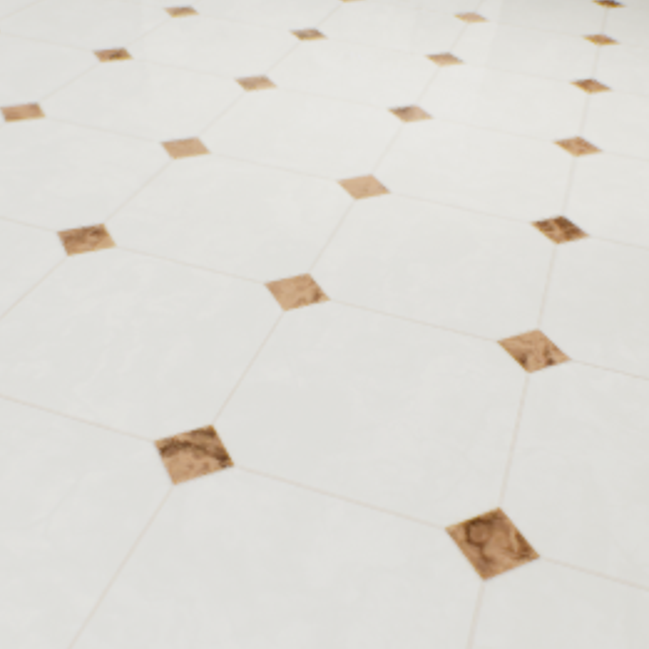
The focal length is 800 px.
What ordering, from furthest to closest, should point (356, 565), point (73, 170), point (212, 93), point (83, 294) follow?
point (212, 93) → point (73, 170) → point (83, 294) → point (356, 565)

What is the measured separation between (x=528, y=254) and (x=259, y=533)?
59.4 inches

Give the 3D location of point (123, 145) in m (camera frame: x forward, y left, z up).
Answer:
(3.25, 0.80, 0.71)

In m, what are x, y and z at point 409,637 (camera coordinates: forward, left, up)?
(1.59, -0.18, -0.65)

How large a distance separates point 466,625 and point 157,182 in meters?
2.04

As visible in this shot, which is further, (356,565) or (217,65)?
(217,65)

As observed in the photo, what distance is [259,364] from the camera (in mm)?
2242

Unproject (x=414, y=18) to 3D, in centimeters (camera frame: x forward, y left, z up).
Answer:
(475, -52, 175)

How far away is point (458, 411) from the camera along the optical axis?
2139mm

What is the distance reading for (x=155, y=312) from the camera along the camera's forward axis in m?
2.40

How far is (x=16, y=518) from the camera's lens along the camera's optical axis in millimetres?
1769

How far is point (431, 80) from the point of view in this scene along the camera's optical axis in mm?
4011

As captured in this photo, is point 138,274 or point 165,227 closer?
point 138,274

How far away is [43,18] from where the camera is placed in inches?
171

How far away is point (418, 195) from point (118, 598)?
6.46 ft

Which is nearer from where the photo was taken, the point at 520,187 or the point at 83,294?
the point at 83,294

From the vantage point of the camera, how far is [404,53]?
4286mm

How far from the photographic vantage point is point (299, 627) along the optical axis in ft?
5.23

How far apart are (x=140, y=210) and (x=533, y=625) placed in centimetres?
194

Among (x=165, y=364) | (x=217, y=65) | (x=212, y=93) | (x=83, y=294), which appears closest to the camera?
(x=165, y=364)

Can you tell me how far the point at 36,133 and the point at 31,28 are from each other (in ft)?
4.05

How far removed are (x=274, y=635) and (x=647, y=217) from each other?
224 centimetres

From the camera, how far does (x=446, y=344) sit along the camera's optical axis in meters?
2.37
